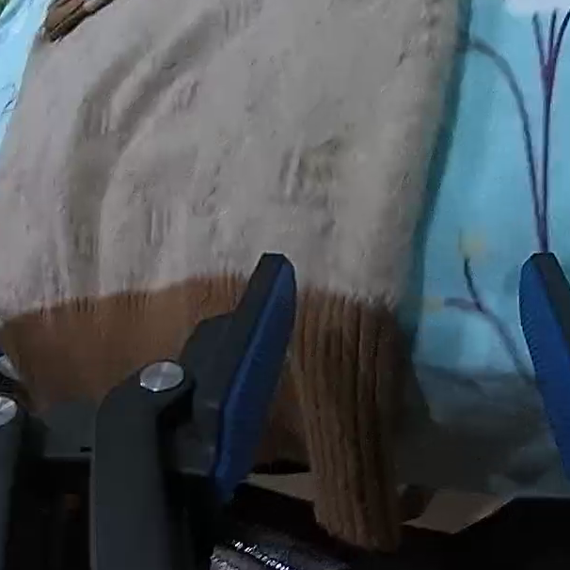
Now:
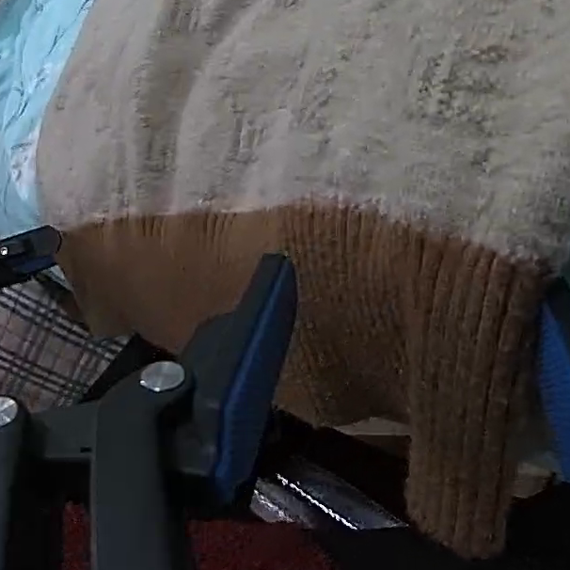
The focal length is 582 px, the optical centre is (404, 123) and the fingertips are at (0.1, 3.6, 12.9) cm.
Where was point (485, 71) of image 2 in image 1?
[325, 159]
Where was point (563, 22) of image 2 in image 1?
[378, 114]
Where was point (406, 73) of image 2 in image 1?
[270, 164]
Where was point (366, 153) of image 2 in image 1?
[244, 231]
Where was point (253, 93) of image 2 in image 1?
[158, 187]
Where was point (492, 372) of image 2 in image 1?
[356, 395]
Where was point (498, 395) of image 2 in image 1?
[363, 413]
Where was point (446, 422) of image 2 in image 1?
[331, 439]
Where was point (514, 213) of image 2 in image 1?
[353, 268]
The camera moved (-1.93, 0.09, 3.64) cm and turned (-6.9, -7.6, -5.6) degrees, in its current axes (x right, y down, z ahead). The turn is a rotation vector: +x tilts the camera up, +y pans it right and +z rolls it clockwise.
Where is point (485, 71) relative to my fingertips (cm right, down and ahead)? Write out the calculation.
In image 1: (325, 159)
Lens distortion: small
Without the rotation = (325, 159) rotated by (6.9, 7.6, 5.6) degrees = (403, 85)
Parallax in x = 403 - 485 = -82 px
Pixels from centre = 403 - 404 = -1 px
Depth = (focal length × move right - pixels from centre × move ahead) / parallax = (582 × (-1.93) - (-1) × 3.64) / (-82) = (-1123.26 - (-3.64)) / (-82) = -1119.62 / (-82) = 13.7 cm
Right of the camera = (x - centre x) × depth / focal length = (485 - 404) × 13.7 / 582 = 1.9 cm
Down from the camera = (y - centre y) × depth / focal length = (71 - 123) × 13.7 / 582 = -1.2 cm
From the fingertips = (right, down, depth) - fingertips = (1.9, -1.2, 13.7) - (0.1, 3.6, 12.9) = (1.8, -4.8, 0.8) cm
Is that point where the fingertips would close? no
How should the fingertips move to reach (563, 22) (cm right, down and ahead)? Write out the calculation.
In image 1: (378, 114)
Lens distortion: small
Without the rotation = (378, 114) rotated by (6.9, 7.6, 5.6) degrees = (460, 45)
Parallax in x = 460 - 563 = -103 px
Pixels from centre = 460 - 404 = 56 px
Depth = (focal length × move right - pixels from centre × move ahead) / parallax = (582 × (-1.93) - 56 × 3.64) / (-103) = (-1123.26 - 203.84) / (-103) = -1327.1 / (-103) = 12.9 cm
Right of the camera = (x - centre x) × depth / focal length = (563 - 404) × 12.9 / 582 = 3.5 cm
Down from the camera = (y - centre y) × depth / focal length = (22 - 123) × 12.9 / 582 = -2.2 cm
From the fingertips = (right, down, depth) - fingertips = (3.5, -2.2, 12.9) - (0.1, 3.6, 12.9) = (3.4, -5.8, 0.0) cm
Is that point where the fingertips would close? no
